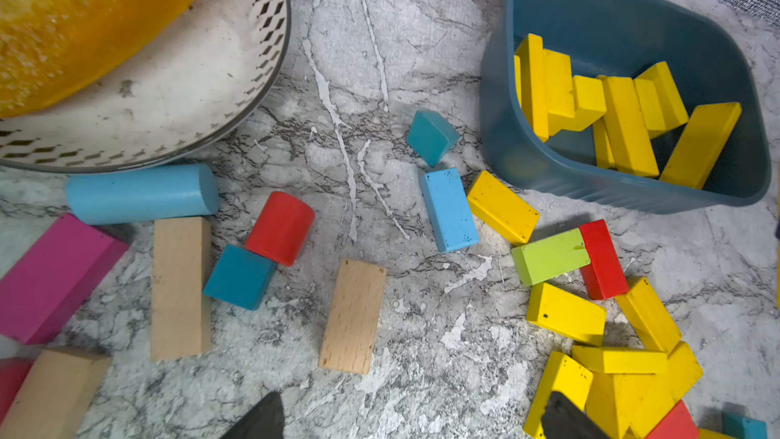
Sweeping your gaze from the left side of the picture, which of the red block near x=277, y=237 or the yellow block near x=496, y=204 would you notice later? the yellow block
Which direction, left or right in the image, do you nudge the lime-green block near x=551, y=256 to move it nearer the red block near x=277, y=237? left
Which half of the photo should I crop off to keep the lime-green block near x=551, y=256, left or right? left
